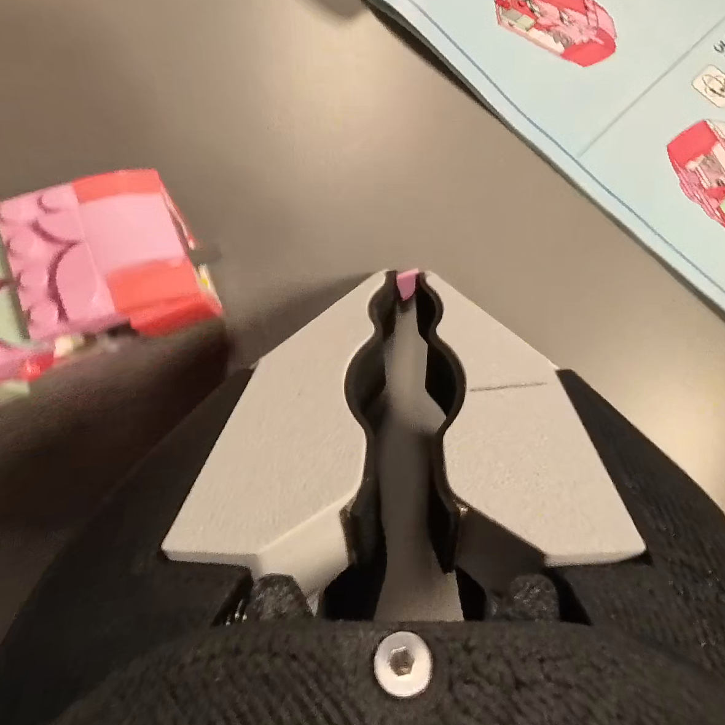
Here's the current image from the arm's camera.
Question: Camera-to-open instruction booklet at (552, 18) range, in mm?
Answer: 176mm

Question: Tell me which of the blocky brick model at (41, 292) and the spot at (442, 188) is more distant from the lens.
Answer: the spot at (442, 188)

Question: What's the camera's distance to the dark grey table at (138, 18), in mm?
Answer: 171mm

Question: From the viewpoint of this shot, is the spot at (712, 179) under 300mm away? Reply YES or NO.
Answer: YES

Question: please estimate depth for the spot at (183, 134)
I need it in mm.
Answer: 162mm

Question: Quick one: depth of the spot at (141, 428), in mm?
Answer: 144mm

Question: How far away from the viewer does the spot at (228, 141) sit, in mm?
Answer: 163mm

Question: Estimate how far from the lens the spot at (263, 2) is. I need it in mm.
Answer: 174mm

